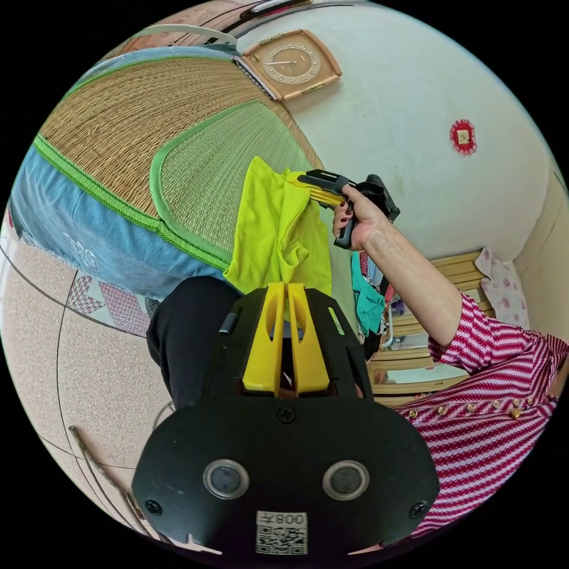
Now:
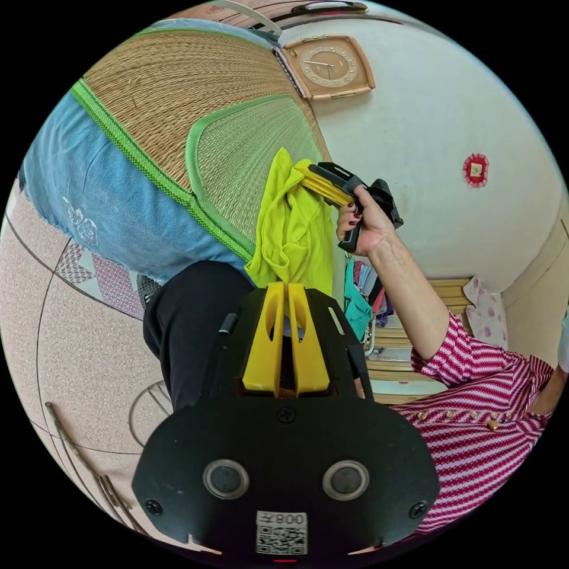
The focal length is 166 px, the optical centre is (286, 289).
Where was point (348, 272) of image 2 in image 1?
[354, 264]
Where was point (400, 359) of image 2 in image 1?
[424, 345]
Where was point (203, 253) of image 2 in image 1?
[184, 270]
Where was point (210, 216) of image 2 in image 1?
[181, 236]
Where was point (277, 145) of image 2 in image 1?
[249, 152]
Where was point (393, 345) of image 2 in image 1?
[415, 332]
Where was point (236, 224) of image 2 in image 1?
[208, 238]
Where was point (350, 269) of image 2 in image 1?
[356, 261]
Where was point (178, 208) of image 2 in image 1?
[151, 235]
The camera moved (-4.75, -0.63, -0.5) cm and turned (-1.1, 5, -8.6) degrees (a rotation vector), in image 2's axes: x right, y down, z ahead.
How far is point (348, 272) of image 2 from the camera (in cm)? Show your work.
Same point in image 1: (354, 264)
Lens distortion: small
Without the rotation = (354, 264) rotated by (1.1, -5, 8.6) degrees = (341, 271)
Parallax in x = 341 - 348 = -7 px, too small to triangulate
Depth ~ 121.0 cm
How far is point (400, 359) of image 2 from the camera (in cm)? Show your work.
Same point in image 1: (424, 345)
Lens distortion: too large to triangulate
Depth ~ 169.1 cm
